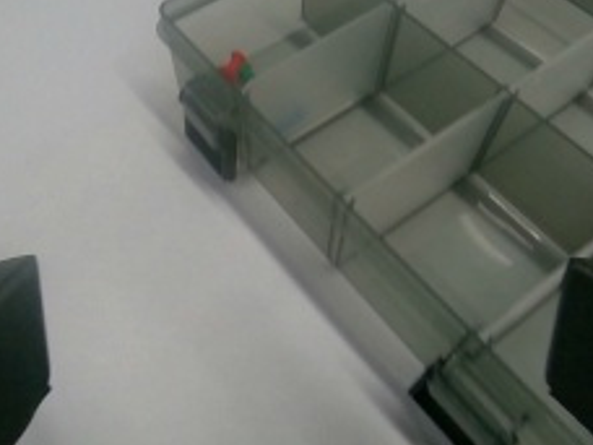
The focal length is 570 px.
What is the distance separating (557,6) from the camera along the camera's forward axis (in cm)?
25.6

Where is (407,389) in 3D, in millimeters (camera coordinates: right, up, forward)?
(33, -50, 170)

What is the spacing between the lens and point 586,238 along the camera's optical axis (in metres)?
0.18

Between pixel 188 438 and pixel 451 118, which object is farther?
pixel 451 118

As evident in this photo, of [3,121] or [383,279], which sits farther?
[3,121]

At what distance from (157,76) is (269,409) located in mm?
142

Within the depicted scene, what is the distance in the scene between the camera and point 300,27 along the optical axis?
9.60 inches

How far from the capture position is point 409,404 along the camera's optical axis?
6.59 inches

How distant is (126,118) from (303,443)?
13.8 cm

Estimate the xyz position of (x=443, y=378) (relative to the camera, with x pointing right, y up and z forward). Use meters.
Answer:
(0.036, -0.039, 0.143)

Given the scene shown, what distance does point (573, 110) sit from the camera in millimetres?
226

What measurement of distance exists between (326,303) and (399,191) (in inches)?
1.65

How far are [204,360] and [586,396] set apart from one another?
11.2cm

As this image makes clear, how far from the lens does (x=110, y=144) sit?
212 mm

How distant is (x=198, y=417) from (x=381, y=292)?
0.07 m

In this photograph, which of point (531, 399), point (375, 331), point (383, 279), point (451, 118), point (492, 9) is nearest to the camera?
point (531, 399)

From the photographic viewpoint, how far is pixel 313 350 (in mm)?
175

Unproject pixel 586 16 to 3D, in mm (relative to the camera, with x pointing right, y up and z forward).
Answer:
(120, 85, 253)

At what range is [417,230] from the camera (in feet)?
0.64

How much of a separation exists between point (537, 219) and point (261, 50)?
125 mm

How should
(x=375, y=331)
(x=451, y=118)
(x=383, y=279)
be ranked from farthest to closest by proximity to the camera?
1. (x=451, y=118)
2. (x=375, y=331)
3. (x=383, y=279)

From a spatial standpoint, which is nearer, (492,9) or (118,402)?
(118,402)

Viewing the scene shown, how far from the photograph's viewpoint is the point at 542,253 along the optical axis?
19.3 centimetres
